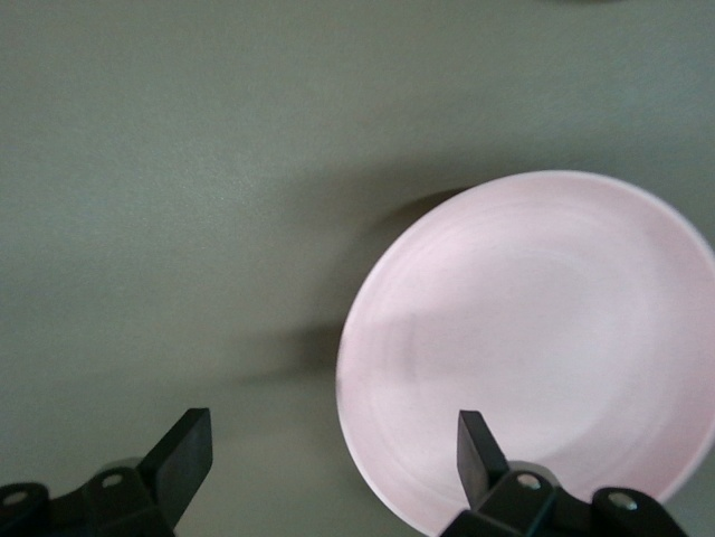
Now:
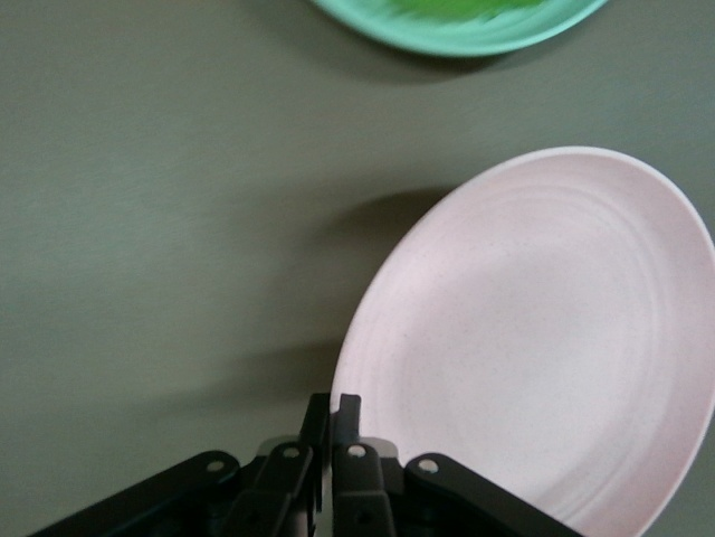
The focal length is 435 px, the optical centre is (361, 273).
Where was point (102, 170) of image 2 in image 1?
[310, 89]
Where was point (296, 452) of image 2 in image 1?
on the gripper
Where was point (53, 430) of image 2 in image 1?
[256, 322]
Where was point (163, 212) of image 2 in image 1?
[361, 128]
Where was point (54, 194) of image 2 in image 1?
[269, 111]
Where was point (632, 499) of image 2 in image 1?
out of view
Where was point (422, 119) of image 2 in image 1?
[605, 40]
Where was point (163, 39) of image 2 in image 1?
out of view
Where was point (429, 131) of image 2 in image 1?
[611, 53]
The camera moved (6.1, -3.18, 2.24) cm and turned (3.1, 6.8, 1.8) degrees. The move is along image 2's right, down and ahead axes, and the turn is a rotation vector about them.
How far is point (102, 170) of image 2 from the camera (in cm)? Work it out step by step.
Same point in image 1: (310, 89)
Lens distortion: small
Corrected for the turn = (310, 89) rotated by (-3.1, -6.8, -1.8) degrees = (253, 115)
Parallax in x = 253 - 102 = 151 px
Pixels from centre = 253 - 361 = -108 px
Depth = (focal length * move right - pixels from centre * move ahead) / parallax = (435 * 6.1 - (-108) * 2.24) / 151 = (2653.5 - (-241.92)) / 151 = 2895.42 / 151 = 19.2 cm
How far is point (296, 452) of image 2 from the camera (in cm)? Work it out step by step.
Same point in image 1: it moves with the camera, so can't triangulate
Depth by eye: about 11.8 cm
